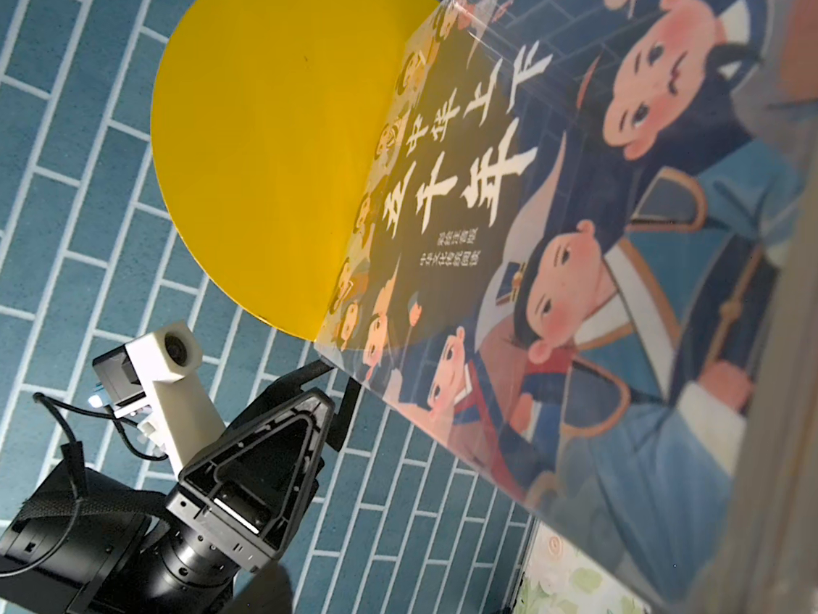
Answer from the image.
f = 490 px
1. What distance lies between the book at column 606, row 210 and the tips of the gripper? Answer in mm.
around 75 mm
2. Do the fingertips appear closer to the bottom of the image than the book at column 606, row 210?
yes
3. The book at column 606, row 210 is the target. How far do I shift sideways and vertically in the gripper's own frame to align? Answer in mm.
31 mm to the right / 59 mm up
